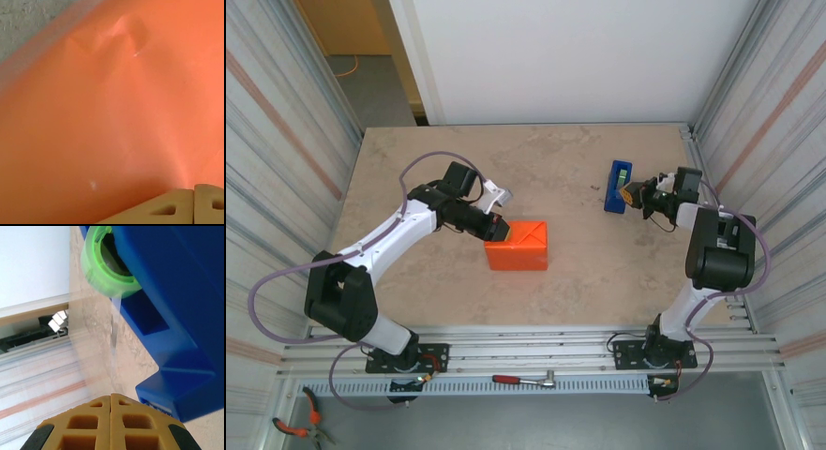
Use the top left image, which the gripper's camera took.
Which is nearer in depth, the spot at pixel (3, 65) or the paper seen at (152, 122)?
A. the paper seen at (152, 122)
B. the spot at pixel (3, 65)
A. the paper seen at (152, 122)

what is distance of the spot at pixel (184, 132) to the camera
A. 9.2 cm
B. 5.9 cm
A. 9.2 cm

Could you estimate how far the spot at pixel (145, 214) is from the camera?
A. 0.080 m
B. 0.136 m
A. 0.080 m

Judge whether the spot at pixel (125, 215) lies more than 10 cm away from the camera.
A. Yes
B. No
B. No

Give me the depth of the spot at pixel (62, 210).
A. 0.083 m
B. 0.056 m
A. 0.083 m

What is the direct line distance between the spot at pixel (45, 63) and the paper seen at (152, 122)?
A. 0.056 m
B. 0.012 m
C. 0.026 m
C. 0.026 m

